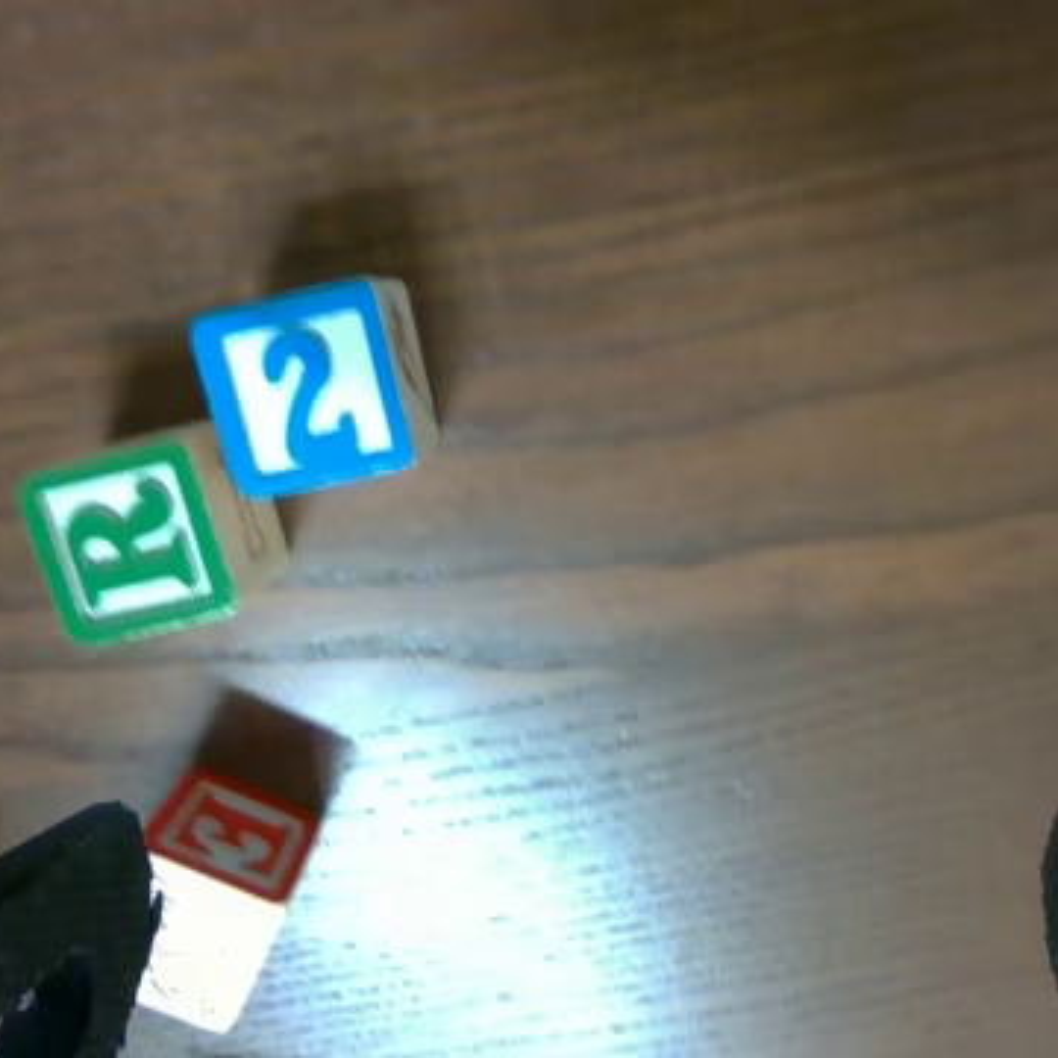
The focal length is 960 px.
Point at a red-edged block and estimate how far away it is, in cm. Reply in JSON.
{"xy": [227, 833], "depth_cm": 18.0}
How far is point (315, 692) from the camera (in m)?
0.192
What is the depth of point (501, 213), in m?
0.171
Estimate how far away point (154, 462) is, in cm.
15.0
